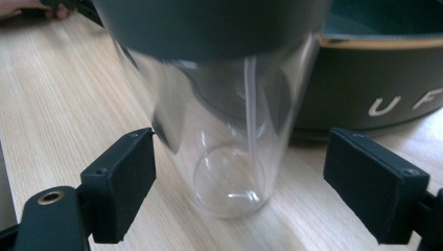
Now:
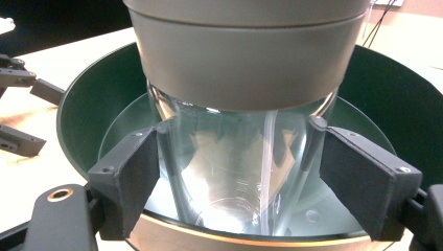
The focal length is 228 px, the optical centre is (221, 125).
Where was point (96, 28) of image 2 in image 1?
out of view
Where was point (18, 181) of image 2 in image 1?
[101, 45]
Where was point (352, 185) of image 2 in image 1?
on the gripper
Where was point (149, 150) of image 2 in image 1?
on the gripper
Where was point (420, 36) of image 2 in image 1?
out of view
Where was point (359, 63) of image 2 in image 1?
out of view
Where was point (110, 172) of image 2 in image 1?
moved
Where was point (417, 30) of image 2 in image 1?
out of view
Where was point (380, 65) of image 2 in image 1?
out of view
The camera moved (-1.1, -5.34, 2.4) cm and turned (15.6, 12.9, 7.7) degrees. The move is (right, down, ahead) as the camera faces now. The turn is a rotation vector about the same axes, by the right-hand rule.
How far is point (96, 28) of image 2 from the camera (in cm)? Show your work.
In image 1: out of view, so can't triangulate
Depth by eye ≈ 81.4 cm
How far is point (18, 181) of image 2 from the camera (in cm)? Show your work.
In image 1: (101, 45)
Lens distortion: small
With the camera's turn undone = (101, 45) rotated by (-15.6, -12.9, -7.7) degrees = (27, 125)
Parallax in y = 125 - 181 = -56 px
Pixels from centre = 125 - 125 = 0 px
Depth = (focal length × move down - pixels from centre × move ahead) / parallax = (228 × (-5.34) - 0 × 2.4) / (-56) = (-1217.52 - 0) / (-56) = -1217.52 / (-56) = 21.7 cm
